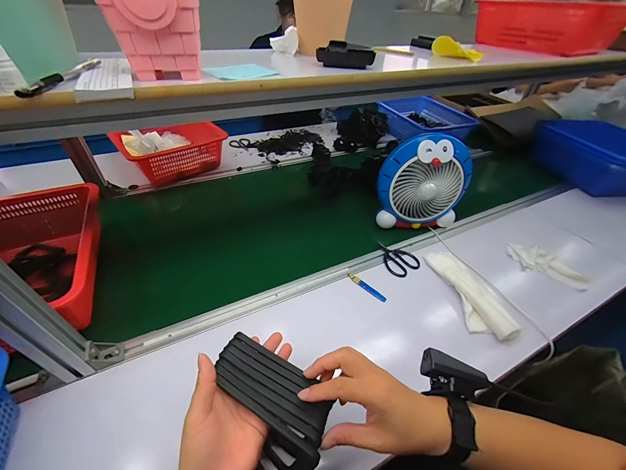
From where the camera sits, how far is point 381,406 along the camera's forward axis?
271 mm

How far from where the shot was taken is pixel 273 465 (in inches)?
14.37

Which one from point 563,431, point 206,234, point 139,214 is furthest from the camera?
point 206,234

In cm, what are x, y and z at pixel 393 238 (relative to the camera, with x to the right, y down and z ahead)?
(22.4, 1.0, 75.7)

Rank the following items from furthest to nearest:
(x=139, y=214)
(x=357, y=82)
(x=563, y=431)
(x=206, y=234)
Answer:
(x=206, y=234) > (x=139, y=214) > (x=357, y=82) > (x=563, y=431)

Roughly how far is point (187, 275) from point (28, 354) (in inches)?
26.92

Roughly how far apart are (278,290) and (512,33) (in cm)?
106.7

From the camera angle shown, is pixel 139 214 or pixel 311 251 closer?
pixel 139 214

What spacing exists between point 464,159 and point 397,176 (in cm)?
17.2

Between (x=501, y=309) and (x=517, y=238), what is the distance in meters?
0.51

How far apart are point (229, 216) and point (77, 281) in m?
0.61

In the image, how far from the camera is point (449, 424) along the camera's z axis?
0.936 feet

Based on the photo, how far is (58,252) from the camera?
0.62 m

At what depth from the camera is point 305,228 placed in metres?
1.07

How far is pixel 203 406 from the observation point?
26.4 cm

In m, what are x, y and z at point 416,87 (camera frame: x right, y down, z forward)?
(0.221, -0.313, 0.573)

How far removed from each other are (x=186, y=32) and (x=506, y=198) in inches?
72.99

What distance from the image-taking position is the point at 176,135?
1.06m

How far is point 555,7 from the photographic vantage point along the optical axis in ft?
2.27

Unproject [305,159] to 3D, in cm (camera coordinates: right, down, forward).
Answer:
(-2.7, -28.7, 102.0)

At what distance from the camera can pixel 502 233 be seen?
860mm

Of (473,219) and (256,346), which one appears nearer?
(256,346)

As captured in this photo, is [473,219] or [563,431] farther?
[473,219]
